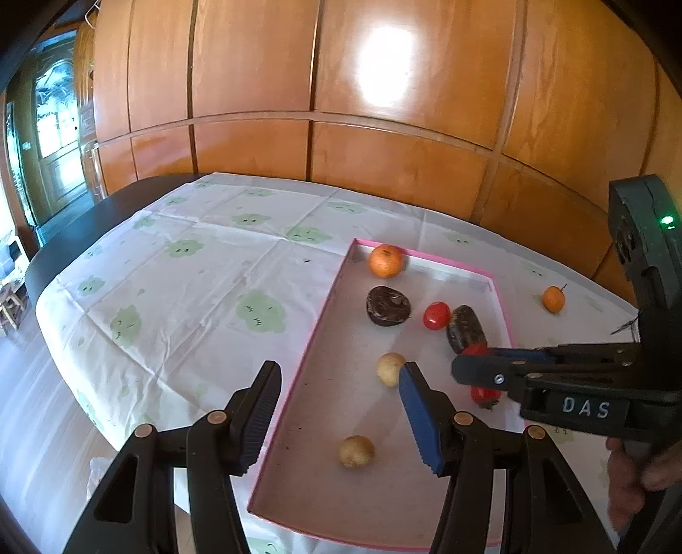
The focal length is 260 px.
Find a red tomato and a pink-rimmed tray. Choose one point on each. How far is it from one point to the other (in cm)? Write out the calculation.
Red tomato: pixel (437, 316), depth ~ 24.2 cm
Pink-rimmed tray: pixel (387, 504), depth ~ 13.5 cm
Gap across the image ~ 13.7 cm
Depth gap = 24.2 - 13.5 = 10.7 cm
Straight-line distance = sqrt(gap across the image**2 + depth gap**2) = sqrt(13.7**2 + 10.7**2) = 17.4 cm
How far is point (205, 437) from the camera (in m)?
0.063
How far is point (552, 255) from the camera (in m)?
0.455
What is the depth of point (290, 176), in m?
0.567
